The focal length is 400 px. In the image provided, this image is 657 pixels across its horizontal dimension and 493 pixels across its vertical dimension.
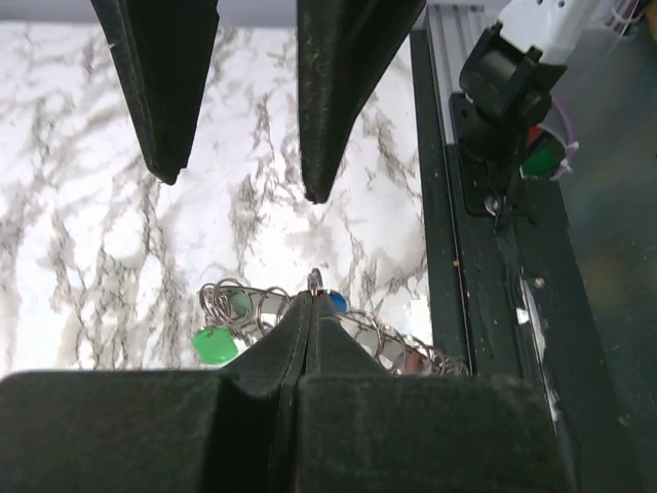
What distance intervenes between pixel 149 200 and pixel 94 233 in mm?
68

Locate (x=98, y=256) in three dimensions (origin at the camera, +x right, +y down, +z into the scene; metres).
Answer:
(-0.252, 0.005, 0.431)

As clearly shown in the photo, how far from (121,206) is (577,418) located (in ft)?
1.687

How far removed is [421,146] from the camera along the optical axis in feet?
1.709

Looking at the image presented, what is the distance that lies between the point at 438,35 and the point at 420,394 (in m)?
0.700

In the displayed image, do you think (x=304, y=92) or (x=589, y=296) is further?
(x=589, y=296)

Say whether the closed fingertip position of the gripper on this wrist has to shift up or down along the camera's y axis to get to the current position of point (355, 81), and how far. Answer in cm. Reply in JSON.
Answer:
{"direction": "up", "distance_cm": 6.7}

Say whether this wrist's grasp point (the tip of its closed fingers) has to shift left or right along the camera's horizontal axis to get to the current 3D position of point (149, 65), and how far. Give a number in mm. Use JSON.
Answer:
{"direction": "left", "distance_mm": 42}

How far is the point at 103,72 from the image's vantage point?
580 mm

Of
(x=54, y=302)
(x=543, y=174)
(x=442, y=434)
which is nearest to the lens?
(x=442, y=434)

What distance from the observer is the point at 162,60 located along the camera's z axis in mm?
111

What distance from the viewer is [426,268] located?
1.397 ft

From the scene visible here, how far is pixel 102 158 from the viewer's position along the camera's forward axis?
49.9cm

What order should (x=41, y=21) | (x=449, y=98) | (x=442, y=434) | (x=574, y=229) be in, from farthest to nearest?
(x=41, y=21), (x=449, y=98), (x=574, y=229), (x=442, y=434)

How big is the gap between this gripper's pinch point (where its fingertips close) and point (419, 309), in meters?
0.274

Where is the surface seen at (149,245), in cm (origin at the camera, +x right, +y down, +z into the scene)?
(-19.9, -0.6, 43.8)

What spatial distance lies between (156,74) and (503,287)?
39.0 centimetres

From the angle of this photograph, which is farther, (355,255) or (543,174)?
(543,174)

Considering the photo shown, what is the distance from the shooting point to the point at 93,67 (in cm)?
58.5

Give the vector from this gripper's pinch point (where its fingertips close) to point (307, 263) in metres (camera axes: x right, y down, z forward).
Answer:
(-0.019, -0.006, 0.278)

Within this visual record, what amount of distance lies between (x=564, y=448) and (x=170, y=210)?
1.497 ft

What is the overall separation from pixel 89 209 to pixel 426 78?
0.478 metres

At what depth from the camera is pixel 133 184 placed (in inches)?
18.88

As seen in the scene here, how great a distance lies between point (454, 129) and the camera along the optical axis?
0.515 meters

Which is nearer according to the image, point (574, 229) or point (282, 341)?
point (282, 341)

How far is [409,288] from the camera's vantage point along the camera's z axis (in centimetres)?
41.4

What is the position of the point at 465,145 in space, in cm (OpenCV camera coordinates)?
(16.5, -13.0, 49.2)
